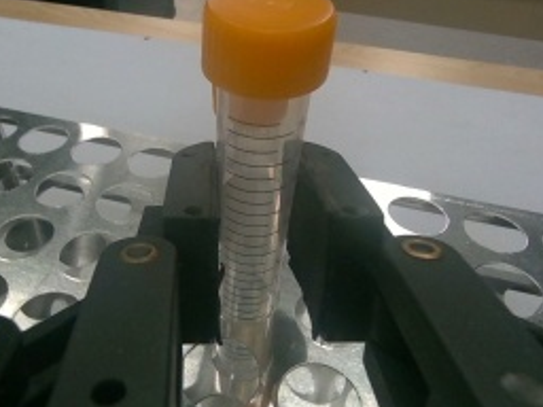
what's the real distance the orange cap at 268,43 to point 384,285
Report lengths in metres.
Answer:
Best guess: 0.042 m.
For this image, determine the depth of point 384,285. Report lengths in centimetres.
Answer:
7.7 cm from the camera.
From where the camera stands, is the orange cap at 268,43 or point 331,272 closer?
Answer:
Going with the orange cap at 268,43.
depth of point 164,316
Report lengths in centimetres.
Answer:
Around 6.0 cm.
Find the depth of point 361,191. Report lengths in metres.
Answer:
About 0.087 m.
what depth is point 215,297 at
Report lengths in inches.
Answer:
Estimated at 3.2 in.
